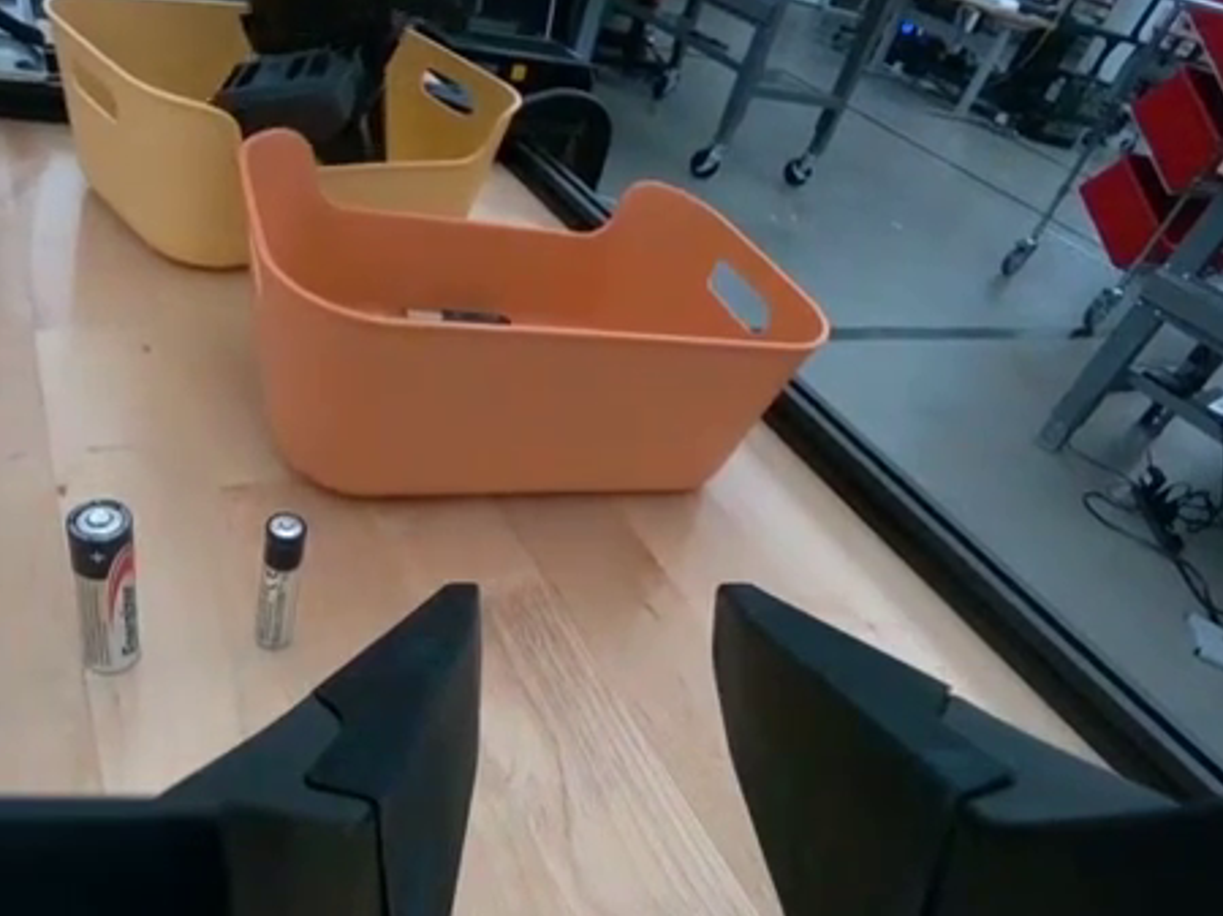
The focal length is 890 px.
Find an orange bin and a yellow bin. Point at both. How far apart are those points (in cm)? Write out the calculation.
Orange bin: pixel (599, 387), depth ≈ 28.5 cm
Yellow bin: pixel (150, 50), depth ≈ 43.1 cm
Offset in the image plane ≈ 27.3 cm
Depth offset = 43.1 − 28.5 = 14.6 cm
Straight-line distance = √(offset in the image plane² + depth offset²) = √(27.3² + 14.6²) = 31.0 cm
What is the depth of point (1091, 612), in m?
1.913
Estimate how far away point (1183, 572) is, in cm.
215.2
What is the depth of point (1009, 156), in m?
5.252
